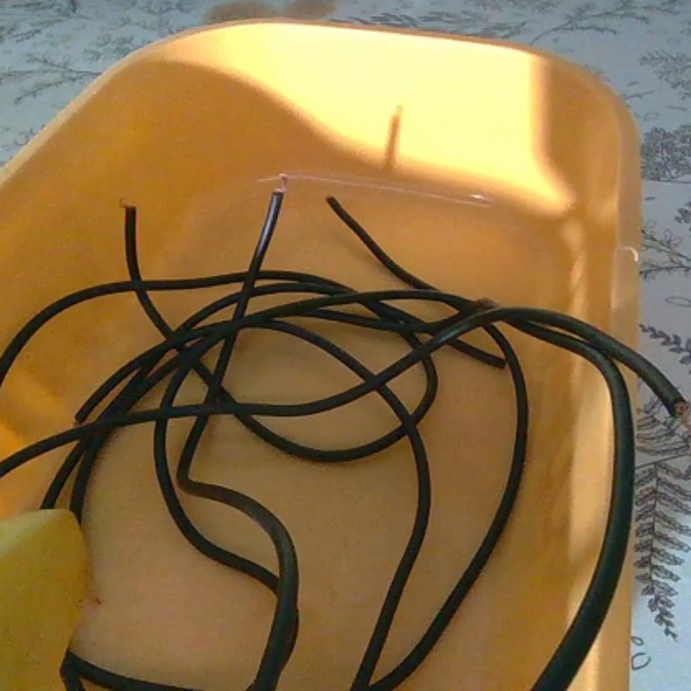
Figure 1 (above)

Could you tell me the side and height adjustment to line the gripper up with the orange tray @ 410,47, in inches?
Right by 0.2 inches; up by 2.2 inches.

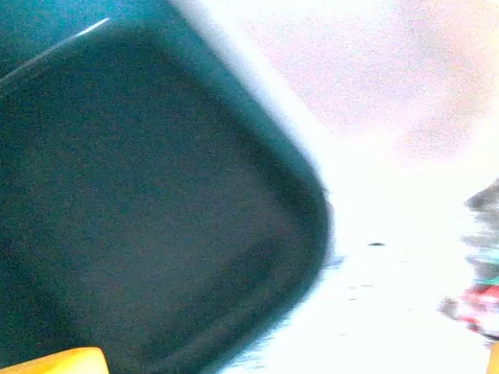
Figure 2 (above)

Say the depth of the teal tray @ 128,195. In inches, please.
Approx. 9.7 inches.

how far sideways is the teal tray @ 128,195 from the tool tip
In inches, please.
Left by 3.9 inches.

